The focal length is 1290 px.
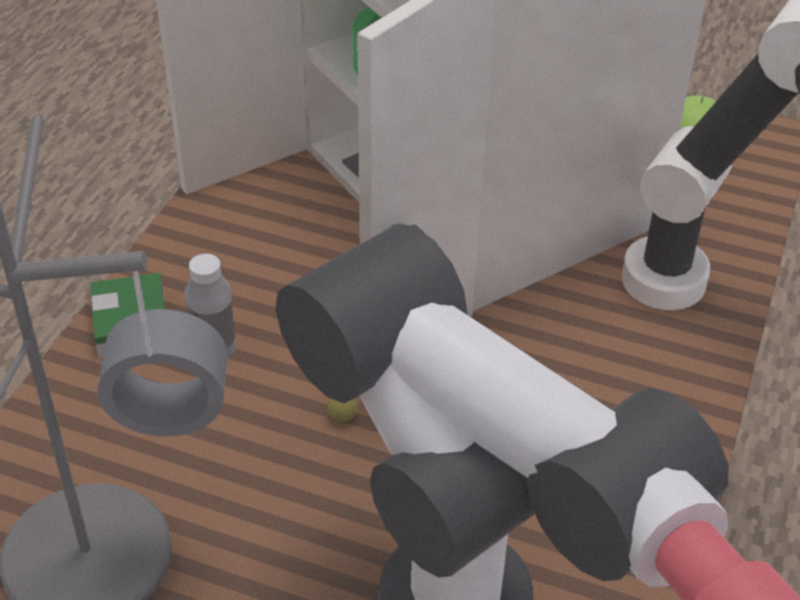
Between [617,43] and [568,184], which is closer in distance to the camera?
[617,43]

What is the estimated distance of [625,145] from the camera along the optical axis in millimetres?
1374

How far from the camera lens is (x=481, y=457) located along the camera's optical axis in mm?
969

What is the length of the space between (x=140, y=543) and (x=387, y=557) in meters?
0.223

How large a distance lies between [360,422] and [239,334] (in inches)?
7.02

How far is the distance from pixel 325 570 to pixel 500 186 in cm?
41.8

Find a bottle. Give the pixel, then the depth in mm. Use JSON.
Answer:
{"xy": [211, 298], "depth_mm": 1282}

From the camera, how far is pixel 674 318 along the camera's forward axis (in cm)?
139.7

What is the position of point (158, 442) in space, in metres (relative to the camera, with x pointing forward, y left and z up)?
(1.263, 0.236, -0.139)

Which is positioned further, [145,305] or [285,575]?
[145,305]

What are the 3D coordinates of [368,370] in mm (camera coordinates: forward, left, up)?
(947, 23, -52)

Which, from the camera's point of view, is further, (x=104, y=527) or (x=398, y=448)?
(x=104, y=527)

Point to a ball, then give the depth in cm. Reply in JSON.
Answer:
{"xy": [342, 410], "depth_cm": 126.4}

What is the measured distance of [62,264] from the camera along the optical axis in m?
0.914

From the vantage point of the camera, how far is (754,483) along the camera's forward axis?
226.0 cm

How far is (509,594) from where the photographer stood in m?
1.103

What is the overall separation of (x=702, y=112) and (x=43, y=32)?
2179 mm

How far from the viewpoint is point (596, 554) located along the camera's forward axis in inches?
36.73

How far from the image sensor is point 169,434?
105.0 centimetres
